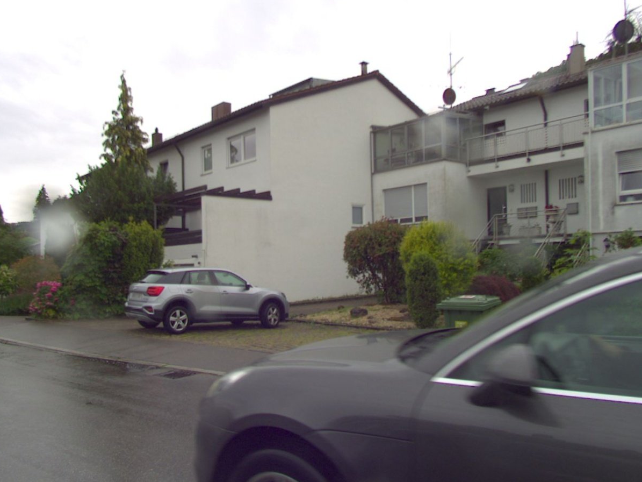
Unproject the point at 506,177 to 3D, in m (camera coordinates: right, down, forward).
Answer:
(7.67, -2.53, 23.54)

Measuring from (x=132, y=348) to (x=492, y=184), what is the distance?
18351mm

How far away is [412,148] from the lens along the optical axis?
2324 centimetres

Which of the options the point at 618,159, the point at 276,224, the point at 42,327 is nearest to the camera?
the point at 42,327

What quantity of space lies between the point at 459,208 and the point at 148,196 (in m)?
12.8

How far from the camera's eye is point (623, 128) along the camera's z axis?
17.7 metres

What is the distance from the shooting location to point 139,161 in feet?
79.7

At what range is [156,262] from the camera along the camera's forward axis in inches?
631

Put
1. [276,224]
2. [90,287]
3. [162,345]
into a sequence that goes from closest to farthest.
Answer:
1. [162,345]
2. [90,287]
3. [276,224]

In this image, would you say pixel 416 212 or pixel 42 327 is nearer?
pixel 42 327

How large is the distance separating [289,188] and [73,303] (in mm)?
9475

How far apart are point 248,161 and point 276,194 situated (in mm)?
2107

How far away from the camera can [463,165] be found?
75.6 ft

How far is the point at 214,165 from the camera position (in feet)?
76.1

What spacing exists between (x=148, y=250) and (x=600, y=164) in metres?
14.4

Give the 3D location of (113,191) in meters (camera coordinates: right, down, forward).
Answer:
(-8.23, -1.91, 20.52)

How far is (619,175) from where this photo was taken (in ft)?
58.7

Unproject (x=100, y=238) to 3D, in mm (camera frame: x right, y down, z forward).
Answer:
(-6329, -88, 14794)

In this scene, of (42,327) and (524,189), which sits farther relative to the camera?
(524,189)

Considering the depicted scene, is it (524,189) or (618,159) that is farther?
(524,189)

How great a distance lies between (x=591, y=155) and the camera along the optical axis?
18230 millimetres

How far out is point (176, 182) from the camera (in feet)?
83.9

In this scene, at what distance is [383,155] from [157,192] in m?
10.3
